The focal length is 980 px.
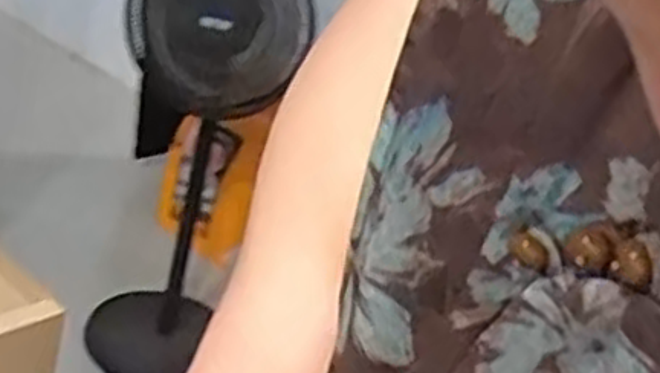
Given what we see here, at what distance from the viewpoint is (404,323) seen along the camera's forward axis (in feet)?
0.91

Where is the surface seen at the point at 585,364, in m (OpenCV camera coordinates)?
(0.059, 0.041, 0.235)

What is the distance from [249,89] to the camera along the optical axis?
1.78 m

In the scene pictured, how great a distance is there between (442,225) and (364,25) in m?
0.09

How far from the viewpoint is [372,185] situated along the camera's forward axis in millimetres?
279

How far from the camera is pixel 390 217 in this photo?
0.27 meters

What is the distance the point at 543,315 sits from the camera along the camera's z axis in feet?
0.79

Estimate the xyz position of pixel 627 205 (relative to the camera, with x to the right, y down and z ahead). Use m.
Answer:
(0.067, 0.004, 0.230)

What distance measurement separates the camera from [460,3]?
26.6 centimetres

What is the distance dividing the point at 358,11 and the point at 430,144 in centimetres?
7.3

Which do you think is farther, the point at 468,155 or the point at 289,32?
the point at 289,32

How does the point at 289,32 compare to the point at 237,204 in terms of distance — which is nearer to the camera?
the point at 289,32

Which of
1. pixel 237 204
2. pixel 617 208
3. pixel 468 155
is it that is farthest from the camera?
pixel 237 204

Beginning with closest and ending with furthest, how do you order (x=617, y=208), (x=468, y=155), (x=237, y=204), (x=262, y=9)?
(x=617, y=208), (x=468, y=155), (x=262, y=9), (x=237, y=204)

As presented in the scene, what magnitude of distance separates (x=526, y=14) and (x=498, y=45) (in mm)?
10

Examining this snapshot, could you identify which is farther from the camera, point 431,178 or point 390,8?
point 390,8

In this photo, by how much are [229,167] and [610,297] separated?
2.06m

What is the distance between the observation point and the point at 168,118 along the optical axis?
93.31 inches

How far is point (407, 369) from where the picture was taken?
0.916ft

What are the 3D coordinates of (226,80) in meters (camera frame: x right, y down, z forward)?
(-0.185, -0.191, 1.758)

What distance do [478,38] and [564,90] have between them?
3.1 cm

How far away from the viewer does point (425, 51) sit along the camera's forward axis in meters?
0.27

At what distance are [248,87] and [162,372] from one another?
0.56 metres
